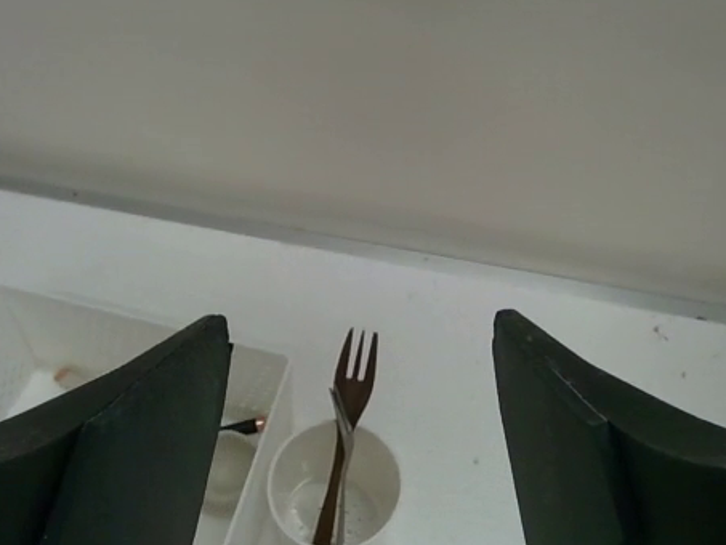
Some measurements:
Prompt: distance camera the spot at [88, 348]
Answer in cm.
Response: 44.4 cm, roughly.

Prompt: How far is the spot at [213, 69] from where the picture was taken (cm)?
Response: Estimated at 47.9 cm.

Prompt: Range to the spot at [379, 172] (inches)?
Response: I'd estimate 21.2 in.

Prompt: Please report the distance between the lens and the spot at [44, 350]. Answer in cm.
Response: Roughly 46.0 cm from the viewpoint.

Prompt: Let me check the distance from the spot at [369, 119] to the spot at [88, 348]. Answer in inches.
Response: Straight line: 10.4 in.

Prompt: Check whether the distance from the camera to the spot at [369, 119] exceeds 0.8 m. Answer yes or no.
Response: No.

